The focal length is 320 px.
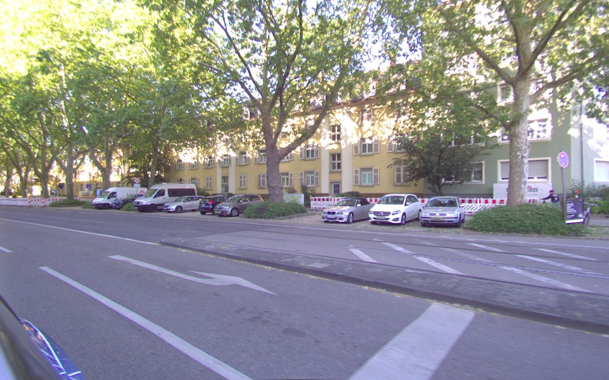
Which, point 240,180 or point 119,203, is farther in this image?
point 240,180

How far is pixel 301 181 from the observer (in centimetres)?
3506

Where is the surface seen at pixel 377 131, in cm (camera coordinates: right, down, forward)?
(743, -533, 3004)

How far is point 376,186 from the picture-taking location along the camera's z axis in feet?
98.4

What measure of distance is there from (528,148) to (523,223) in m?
3.99

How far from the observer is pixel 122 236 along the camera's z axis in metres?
11.3

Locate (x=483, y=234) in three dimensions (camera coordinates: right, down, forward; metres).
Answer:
(7.29, 1.77, 12.55)

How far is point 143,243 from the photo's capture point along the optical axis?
9.53 m

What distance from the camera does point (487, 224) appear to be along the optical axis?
13.1 metres

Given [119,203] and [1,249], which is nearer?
[1,249]

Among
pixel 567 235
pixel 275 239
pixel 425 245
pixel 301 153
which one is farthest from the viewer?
pixel 301 153

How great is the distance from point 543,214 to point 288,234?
10.2 meters

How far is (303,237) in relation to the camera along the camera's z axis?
10.8 m

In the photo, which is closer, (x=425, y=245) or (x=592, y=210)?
(x=425, y=245)

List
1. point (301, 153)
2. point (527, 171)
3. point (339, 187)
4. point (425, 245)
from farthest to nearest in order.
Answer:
point (301, 153), point (339, 187), point (527, 171), point (425, 245)

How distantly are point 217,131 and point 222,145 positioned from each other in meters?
7.47

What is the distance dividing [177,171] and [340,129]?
2876 centimetres

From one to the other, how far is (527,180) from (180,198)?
25.7 meters

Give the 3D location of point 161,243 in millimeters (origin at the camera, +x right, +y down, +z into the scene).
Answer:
(-3988, 1534, 9152)

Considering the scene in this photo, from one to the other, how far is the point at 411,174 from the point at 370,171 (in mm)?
3973

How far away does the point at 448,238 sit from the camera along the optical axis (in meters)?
10.6

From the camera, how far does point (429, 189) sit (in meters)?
26.8

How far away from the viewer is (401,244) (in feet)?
29.8
